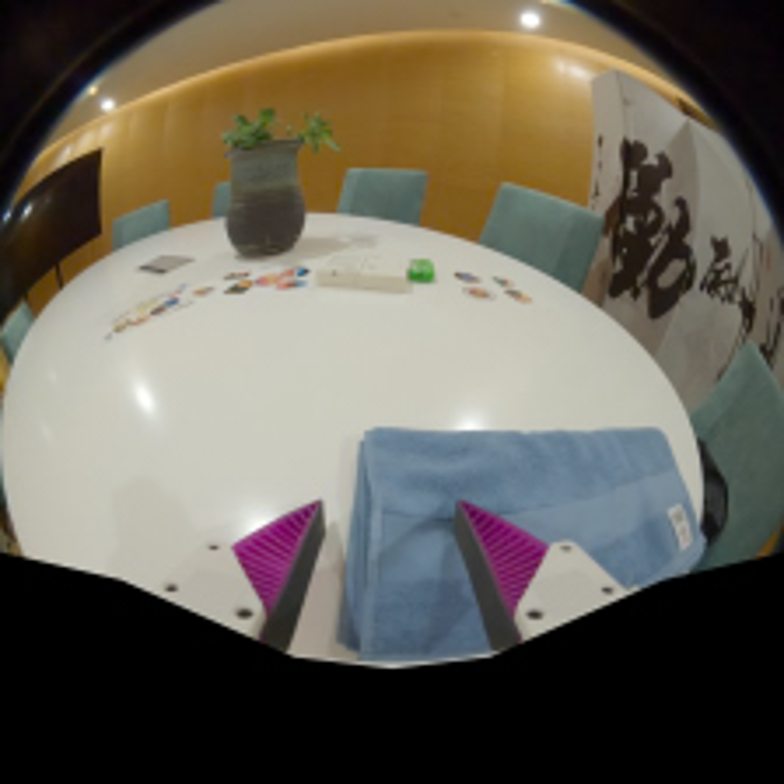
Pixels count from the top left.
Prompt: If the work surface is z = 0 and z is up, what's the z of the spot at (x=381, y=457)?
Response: Roughly 1.8 cm.

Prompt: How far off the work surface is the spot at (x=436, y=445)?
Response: Roughly 1.9 cm.

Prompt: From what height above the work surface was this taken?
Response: Roughly 19.4 cm.

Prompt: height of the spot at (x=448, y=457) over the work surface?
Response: Roughly 1.8 cm.

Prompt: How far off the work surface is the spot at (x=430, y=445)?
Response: Roughly 2.0 cm.

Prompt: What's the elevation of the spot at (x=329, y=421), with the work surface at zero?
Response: Roughly 0.0 cm.

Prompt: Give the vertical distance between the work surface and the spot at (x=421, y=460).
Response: Roughly 1.9 cm.

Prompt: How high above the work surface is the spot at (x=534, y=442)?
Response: Roughly 1.8 cm.

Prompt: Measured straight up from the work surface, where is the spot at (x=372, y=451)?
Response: Roughly 2.0 cm.

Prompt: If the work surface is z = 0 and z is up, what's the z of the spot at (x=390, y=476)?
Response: Roughly 1.8 cm.

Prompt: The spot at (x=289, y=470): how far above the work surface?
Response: Roughly 0.0 cm.

